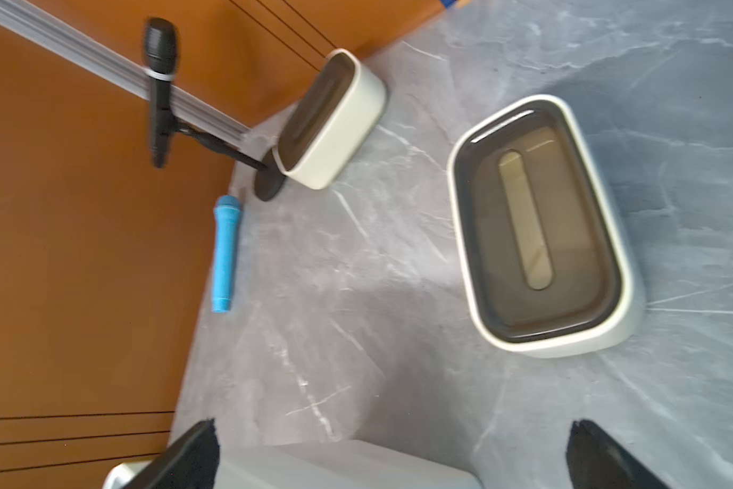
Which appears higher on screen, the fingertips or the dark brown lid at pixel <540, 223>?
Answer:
The dark brown lid at pixel <540, 223>.
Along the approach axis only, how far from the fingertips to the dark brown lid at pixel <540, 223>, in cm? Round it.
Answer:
Approx. 20 cm.
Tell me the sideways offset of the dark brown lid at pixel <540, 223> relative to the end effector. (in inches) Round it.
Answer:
5 in right.
